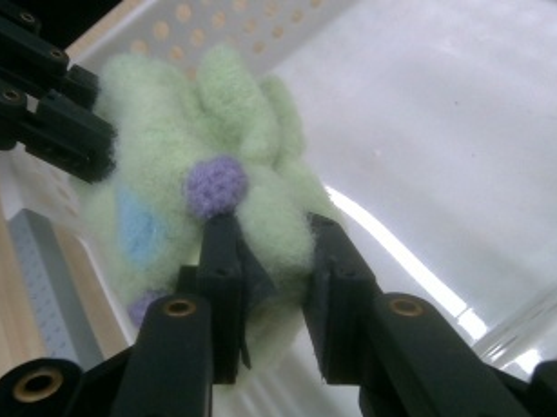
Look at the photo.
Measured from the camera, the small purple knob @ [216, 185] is 0.09 meters away.
